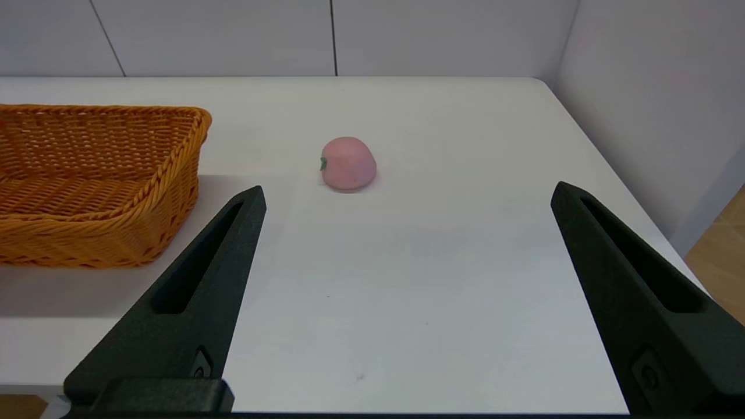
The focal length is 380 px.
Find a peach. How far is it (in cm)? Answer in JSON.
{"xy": [347, 163], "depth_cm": 42.5}
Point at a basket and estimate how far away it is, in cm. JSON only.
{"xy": [87, 180], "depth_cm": 44.8}
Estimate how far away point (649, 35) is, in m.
0.431
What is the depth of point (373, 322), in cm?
31.1
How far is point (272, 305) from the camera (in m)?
0.324
